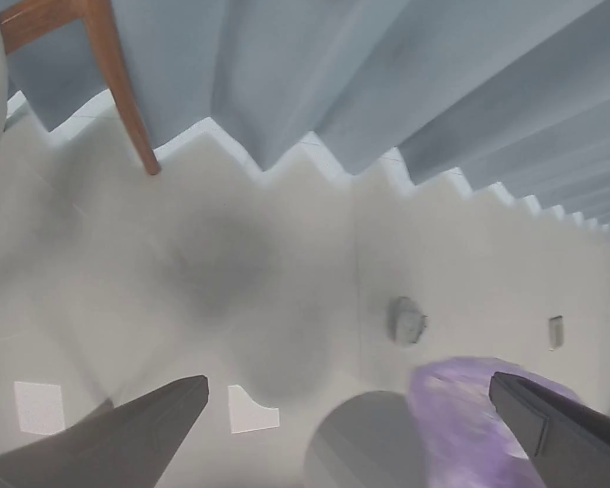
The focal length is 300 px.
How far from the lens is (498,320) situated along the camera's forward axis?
2.383ft

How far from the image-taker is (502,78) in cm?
36.2

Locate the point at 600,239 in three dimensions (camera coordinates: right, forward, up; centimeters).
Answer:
(141.7, 106.3, 1.0)

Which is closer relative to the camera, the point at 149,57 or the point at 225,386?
the point at 149,57

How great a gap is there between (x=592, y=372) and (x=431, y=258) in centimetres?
108.1

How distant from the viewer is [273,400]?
52.3 cm

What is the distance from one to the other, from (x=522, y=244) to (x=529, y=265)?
0.074 m

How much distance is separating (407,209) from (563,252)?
77.4 cm

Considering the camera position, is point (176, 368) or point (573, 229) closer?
point (176, 368)

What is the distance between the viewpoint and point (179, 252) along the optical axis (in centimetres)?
51.8

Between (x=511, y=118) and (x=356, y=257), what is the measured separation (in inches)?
15.40

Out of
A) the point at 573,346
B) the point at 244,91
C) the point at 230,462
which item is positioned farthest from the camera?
the point at 573,346

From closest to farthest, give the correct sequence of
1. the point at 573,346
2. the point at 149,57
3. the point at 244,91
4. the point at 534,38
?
the point at 534,38
the point at 149,57
the point at 244,91
the point at 573,346

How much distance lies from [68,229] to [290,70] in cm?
45.1

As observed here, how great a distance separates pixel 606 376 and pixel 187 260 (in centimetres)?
176.6

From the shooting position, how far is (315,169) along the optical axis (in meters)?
0.623

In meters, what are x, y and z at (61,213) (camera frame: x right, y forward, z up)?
(-0.427, 0.459, 0.048)

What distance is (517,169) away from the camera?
1.945 feet

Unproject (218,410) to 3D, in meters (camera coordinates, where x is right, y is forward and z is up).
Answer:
(-0.156, 0.494, -0.290)

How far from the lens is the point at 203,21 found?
0.942 feet

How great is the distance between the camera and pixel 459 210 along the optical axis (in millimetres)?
734

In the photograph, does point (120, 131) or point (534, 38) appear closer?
point (534, 38)

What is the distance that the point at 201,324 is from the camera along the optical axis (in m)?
0.511
